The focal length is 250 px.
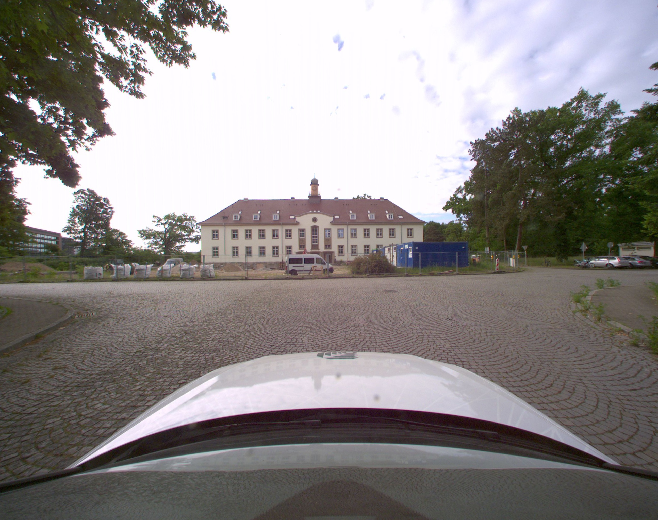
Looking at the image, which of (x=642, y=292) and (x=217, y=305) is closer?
(x=217, y=305)

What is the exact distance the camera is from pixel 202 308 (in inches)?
316

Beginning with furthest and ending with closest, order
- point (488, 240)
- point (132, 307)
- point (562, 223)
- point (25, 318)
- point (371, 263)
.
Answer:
point (488, 240) > point (562, 223) > point (371, 263) > point (132, 307) > point (25, 318)

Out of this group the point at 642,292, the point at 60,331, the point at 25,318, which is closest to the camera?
the point at 60,331

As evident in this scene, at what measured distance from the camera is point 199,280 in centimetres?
1932

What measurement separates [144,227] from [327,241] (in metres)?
61.7

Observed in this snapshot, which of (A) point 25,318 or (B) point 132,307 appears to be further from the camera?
(B) point 132,307

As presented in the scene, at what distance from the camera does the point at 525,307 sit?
7.59m

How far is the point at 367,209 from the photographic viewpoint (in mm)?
60273

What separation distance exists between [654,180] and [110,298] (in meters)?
26.3

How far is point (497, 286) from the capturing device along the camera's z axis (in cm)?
1283

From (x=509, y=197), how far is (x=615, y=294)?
2779 cm

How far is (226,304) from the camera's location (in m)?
8.75

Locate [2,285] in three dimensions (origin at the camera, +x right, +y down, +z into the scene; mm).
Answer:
(-23234, 1850, 17277)

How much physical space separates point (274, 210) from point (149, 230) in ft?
156

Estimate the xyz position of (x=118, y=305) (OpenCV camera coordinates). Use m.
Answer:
(-8.09, 1.74, 9.29)

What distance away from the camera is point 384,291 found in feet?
36.4

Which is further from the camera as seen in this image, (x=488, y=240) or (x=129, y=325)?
(x=488, y=240)

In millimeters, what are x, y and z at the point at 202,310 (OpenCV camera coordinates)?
(-4001, 1577, 7513)

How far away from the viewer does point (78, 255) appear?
224 ft

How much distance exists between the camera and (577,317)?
6451 millimetres

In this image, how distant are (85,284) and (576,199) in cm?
5388

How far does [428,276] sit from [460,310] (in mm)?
12995
